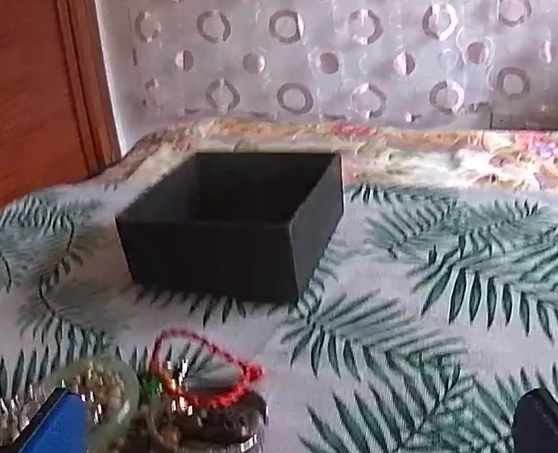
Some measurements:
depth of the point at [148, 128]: 247.1cm
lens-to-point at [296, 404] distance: 25.4cm
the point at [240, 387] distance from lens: 25.1cm
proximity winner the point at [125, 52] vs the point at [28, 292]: the point at [28, 292]
